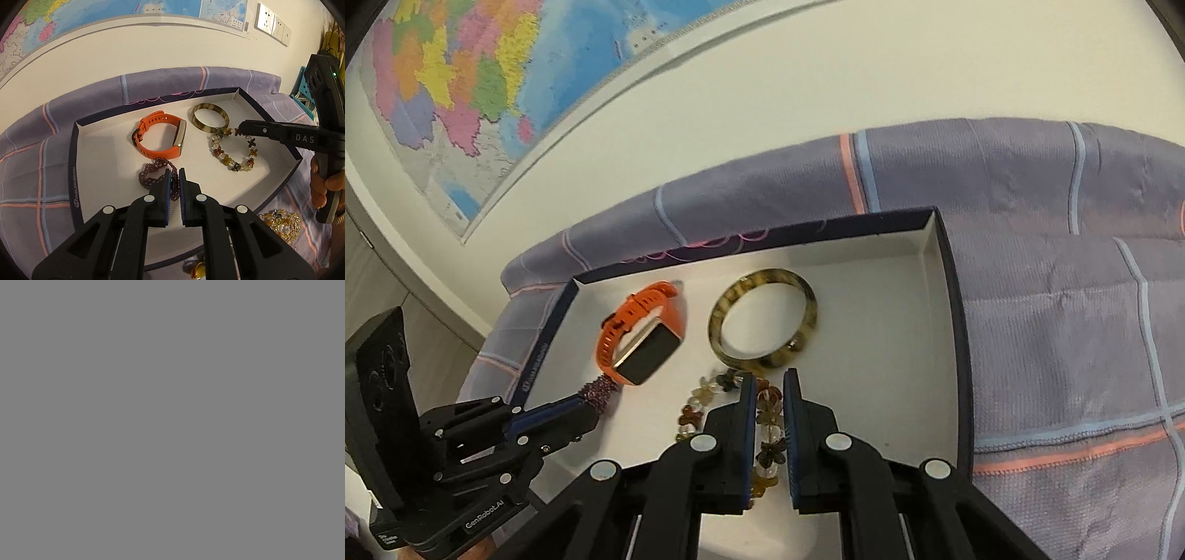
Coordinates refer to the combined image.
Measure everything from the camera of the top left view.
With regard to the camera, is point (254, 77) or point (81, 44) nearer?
point (81, 44)

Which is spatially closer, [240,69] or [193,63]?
[193,63]

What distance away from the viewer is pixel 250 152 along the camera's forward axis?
0.167m

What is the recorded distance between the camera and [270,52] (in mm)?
280

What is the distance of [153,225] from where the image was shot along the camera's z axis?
0.066m

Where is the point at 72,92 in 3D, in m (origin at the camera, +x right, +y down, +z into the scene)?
(-0.185, -0.085, 0.178)

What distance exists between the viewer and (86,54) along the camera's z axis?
0.494 ft

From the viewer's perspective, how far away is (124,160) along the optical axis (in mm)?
148

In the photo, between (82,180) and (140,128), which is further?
(140,128)

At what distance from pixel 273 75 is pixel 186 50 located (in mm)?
384

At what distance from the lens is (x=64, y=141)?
6.12 inches

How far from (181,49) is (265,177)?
10.39 inches

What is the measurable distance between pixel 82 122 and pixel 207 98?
0.204 metres

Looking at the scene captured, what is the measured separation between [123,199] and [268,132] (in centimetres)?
17.8

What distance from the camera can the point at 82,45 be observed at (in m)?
0.136

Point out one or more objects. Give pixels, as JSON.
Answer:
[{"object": "dark purple bead bracelet", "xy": [151, 170]}, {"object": "orange watch band", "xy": [160, 137]}, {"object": "tortoiseshell bangle", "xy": [212, 130]}]

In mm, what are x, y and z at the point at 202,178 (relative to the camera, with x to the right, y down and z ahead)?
(32, 45, 143)

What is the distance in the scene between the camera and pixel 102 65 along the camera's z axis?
0.593 ft
